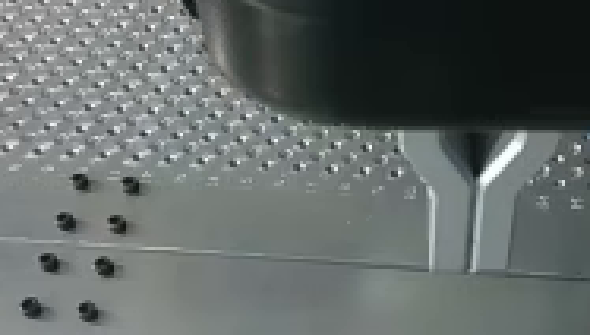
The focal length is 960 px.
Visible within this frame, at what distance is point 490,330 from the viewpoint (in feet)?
1.653

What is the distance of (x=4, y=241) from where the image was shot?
22.27 inches

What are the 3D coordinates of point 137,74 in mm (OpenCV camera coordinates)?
(-104, -62, 656)

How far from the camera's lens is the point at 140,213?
574mm

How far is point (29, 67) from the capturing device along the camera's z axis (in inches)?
26.21

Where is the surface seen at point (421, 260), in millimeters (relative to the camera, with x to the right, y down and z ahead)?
(71, 53, 538)

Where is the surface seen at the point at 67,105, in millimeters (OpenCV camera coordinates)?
(-145, -39, 638)

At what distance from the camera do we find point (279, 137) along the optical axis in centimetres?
61.0

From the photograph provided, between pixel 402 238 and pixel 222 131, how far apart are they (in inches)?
5.58

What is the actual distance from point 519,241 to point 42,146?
29.8 cm

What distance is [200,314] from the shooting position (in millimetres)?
523

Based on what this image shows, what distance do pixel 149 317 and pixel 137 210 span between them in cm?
7.7

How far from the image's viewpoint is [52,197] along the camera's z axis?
0.586 meters

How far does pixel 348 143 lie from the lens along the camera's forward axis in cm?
60.3

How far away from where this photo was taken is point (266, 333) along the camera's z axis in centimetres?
51.2
